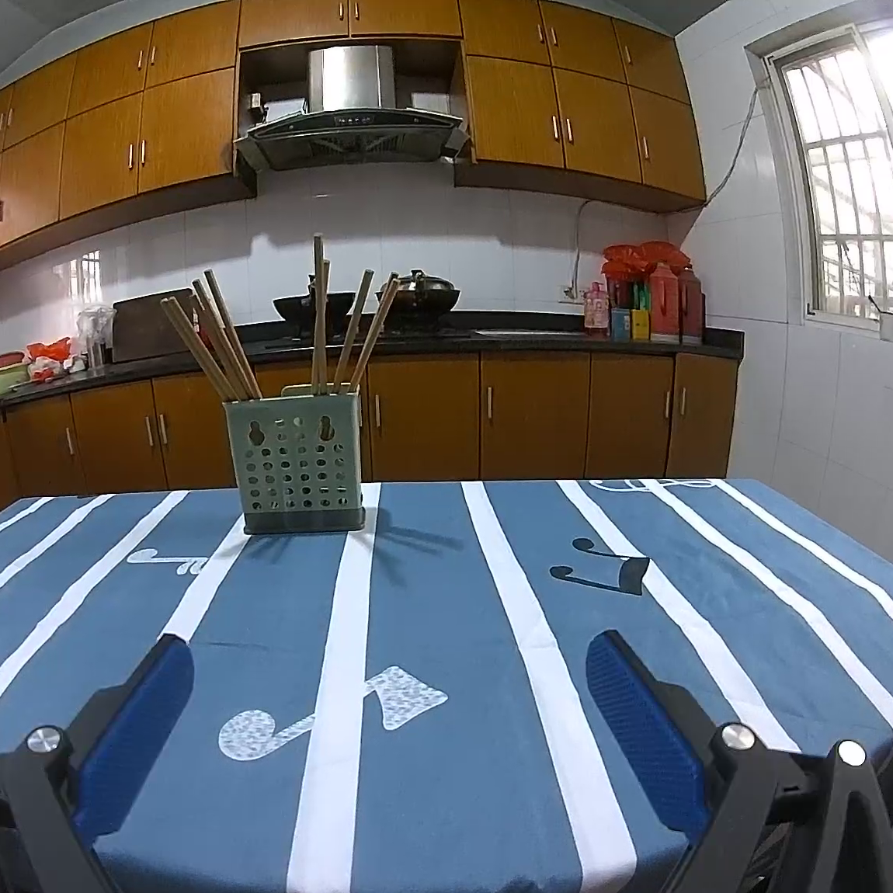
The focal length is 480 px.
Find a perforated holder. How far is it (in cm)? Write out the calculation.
Pixel: (296, 443)
Opposite edges: (233, 462), (359, 455)
Apparent size = √((359 - 233)² + (462 - 455)²) = 126 px
Real size ≈ 13.1 cm
Depth = focal length × real size / apparent size = 480 × 13.1 / 126 = 49.9 cm
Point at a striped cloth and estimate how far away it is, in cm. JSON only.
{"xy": [390, 773], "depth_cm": 22.3}
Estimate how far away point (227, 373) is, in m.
0.42
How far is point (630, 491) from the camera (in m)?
0.59
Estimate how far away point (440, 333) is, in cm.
169.0
